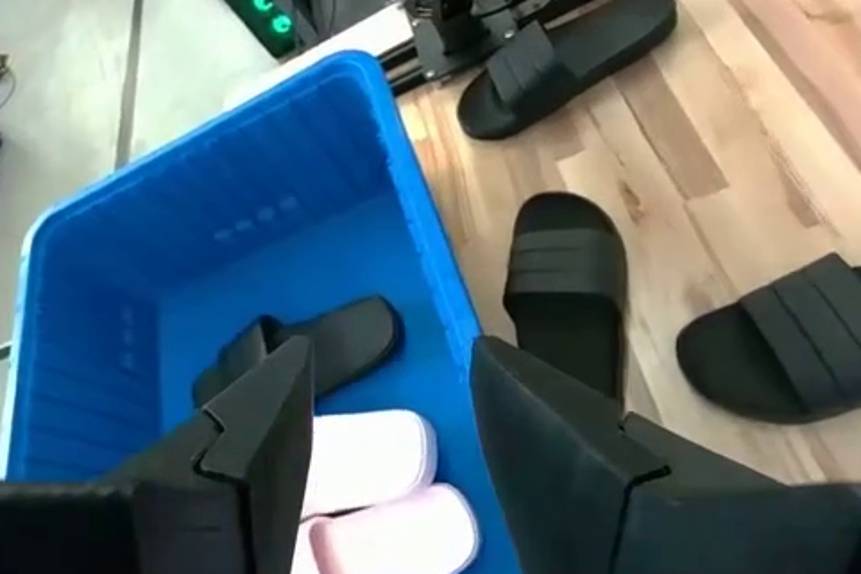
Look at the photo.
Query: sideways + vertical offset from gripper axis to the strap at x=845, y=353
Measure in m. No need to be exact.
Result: right by 0.33 and down by 0.14
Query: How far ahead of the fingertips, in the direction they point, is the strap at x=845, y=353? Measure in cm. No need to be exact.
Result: 26
